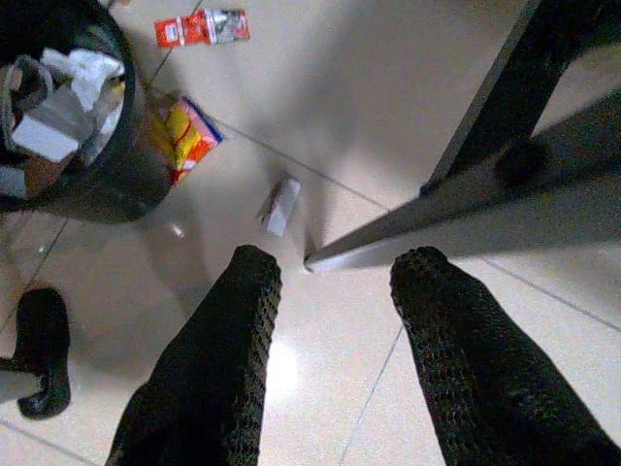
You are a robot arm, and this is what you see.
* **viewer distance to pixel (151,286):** 25.5 inches.
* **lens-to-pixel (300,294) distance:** 26.4 inches.
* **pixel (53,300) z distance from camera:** 24.5 inches.
